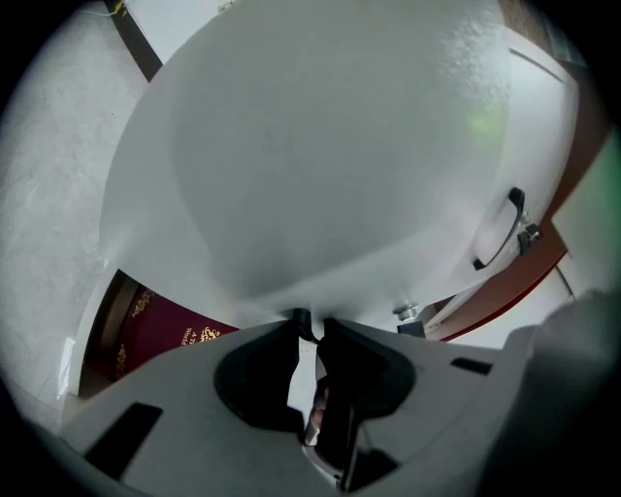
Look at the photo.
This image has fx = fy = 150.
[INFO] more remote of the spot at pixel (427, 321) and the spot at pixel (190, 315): spot at pixel (427, 321)
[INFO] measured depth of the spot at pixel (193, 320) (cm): 18.6
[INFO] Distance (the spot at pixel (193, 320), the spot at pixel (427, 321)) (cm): 83.0
